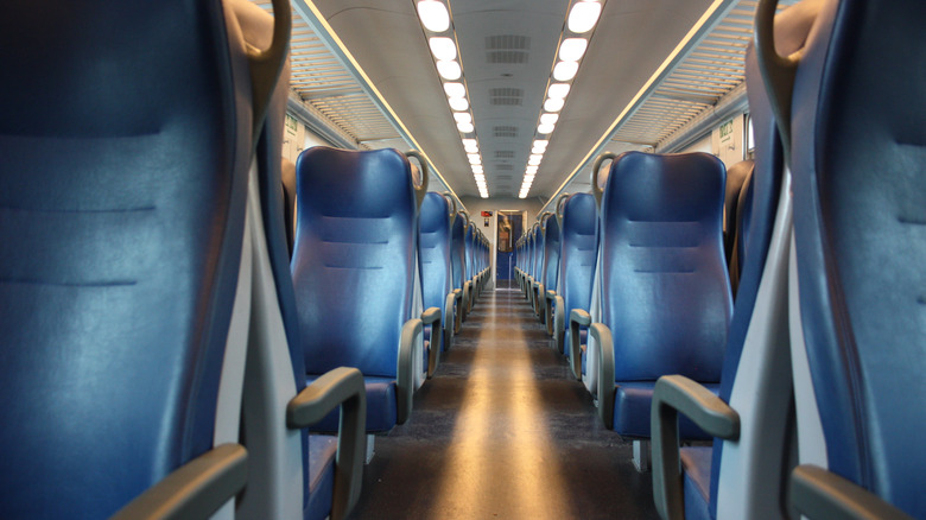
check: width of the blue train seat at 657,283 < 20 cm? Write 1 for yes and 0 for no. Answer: 0
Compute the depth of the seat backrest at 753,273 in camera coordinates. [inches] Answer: About 32.3 in from the camera.
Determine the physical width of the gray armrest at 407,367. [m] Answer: 0.053 m or so.
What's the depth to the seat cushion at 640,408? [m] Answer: 1.464 m from the camera.
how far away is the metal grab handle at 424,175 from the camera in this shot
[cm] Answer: 174.6 cm from the camera.
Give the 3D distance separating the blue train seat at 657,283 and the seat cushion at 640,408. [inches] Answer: It comes to 17.5 in.
